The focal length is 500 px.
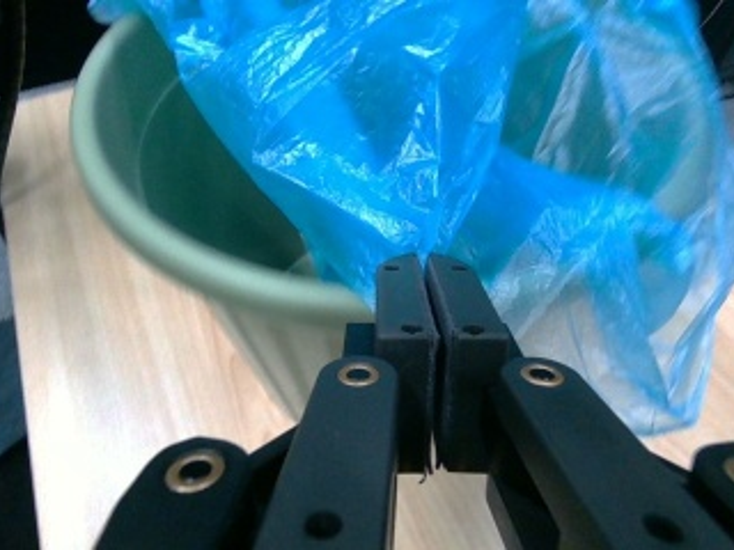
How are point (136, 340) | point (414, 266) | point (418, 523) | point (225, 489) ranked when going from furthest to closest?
point (136, 340) → point (418, 523) → point (414, 266) → point (225, 489)

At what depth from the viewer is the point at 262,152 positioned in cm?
13.8

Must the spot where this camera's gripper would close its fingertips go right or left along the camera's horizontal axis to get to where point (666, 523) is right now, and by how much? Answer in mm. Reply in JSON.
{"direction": "right", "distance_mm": 19}

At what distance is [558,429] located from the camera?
0.195 feet

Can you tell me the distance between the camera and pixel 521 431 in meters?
0.064

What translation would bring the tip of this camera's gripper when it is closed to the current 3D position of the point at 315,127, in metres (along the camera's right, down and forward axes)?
(-0.024, -0.051, 0.029)

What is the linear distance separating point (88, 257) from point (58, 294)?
0.035m

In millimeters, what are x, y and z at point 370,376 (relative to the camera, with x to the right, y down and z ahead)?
(1, 15, 72)

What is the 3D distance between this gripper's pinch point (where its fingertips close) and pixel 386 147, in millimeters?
52

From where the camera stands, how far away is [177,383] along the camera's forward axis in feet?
1.035

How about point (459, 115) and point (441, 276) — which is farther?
point (459, 115)

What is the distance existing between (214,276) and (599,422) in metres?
0.094

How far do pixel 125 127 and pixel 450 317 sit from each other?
16.3cm

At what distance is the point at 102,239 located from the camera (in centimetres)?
38.7

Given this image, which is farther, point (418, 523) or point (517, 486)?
point (418, 523)

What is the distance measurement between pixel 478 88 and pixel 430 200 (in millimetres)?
44

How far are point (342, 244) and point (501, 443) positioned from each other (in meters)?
0.066

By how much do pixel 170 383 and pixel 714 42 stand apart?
5.359ft

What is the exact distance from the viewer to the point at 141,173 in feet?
0.621

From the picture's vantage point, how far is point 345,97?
0.485ft

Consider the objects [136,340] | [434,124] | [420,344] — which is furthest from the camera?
[136,340]

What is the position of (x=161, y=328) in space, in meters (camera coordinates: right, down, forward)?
(-0.140, 0.037, 0.339)

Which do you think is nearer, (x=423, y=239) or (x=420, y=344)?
(x=420, y=344)

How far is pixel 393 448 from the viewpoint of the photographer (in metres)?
0.058

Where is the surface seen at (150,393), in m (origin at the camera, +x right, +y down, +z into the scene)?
(-0.136, 0.074, 0.311)

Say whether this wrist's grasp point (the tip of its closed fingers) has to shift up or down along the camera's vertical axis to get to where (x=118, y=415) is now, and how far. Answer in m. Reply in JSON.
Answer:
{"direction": "down", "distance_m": 0.078}

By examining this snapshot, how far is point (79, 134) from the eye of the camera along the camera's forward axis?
5.96 inches
